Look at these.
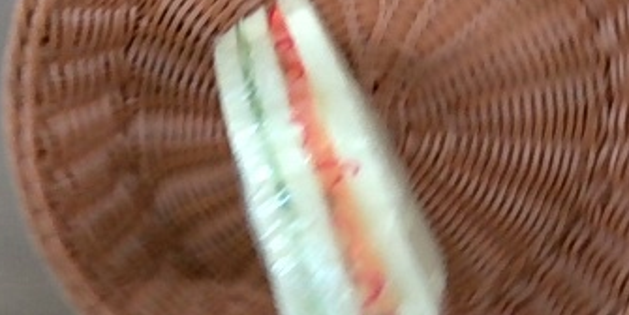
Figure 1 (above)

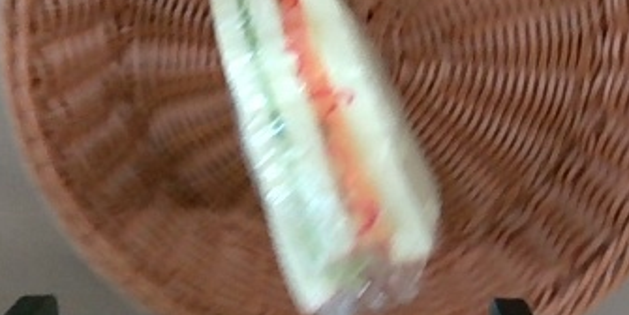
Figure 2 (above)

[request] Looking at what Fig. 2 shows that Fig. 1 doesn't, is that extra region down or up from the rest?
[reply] down
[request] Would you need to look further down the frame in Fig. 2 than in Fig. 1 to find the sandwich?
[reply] no
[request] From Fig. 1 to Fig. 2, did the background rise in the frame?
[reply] yes
